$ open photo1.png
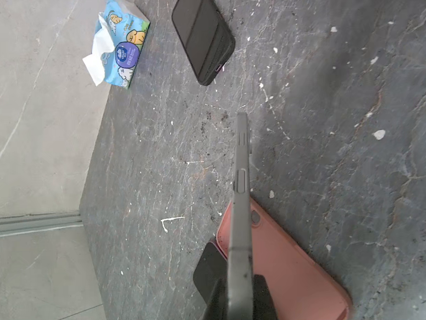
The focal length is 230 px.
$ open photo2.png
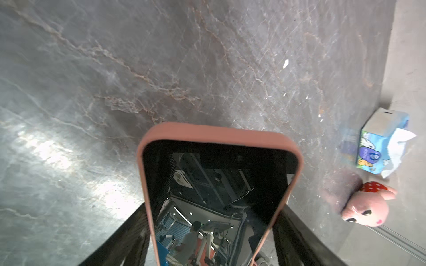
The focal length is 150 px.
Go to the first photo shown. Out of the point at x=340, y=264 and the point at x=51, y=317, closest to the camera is the point at x=340, y=264.
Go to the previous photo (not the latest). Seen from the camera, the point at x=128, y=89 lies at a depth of 0.530 m.
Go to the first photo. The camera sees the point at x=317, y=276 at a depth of 0.197 m.
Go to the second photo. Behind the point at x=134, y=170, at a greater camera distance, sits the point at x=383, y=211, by 0.339 m.
